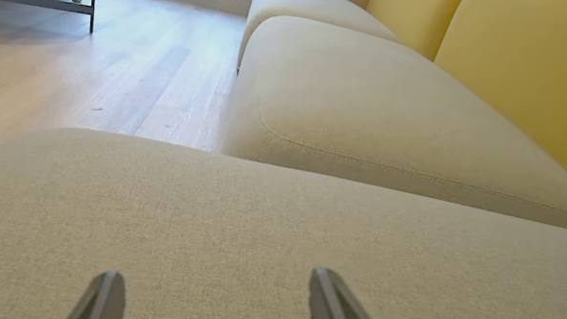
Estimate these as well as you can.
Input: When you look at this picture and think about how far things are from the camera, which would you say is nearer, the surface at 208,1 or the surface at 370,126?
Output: the surface at 370,126
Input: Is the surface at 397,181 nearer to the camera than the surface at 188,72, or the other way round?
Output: the surface at 397,181
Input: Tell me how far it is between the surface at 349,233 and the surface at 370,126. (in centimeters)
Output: 39.7 centimetres
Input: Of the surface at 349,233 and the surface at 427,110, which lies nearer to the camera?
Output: the surface at 349,233
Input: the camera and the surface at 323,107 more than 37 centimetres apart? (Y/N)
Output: Y
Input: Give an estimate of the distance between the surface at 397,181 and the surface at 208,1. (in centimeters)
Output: 341.3 centimetres
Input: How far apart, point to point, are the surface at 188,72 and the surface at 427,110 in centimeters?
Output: 138.8 centimetres
